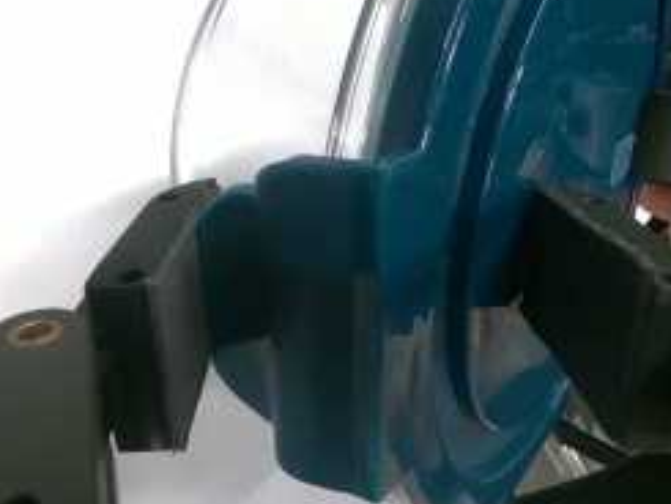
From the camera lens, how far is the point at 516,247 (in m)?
0.109

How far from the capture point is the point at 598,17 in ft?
0.386

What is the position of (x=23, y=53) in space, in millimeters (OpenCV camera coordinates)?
(-91, -58, 171)

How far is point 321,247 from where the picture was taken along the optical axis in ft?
0.284

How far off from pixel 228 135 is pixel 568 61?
0.093m

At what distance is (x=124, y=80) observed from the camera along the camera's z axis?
192 millimetres

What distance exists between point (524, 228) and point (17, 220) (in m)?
0.125

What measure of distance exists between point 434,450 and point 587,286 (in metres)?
0.040

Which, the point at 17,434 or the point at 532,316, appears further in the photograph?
the point at 532,316

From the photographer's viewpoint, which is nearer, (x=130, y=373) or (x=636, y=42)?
(x=130, y=373)

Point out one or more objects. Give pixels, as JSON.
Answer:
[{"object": "round clear glass container", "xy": [288, 53]}]

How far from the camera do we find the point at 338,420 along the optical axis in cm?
9.3

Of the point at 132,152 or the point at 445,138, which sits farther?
the point at 132,152

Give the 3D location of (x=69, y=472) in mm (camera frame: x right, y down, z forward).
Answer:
(-24, 20, 53)

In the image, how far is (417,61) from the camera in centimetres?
8.6

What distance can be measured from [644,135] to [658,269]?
9.7 cm

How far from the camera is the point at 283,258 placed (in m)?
0.090

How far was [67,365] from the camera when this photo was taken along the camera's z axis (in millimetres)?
67
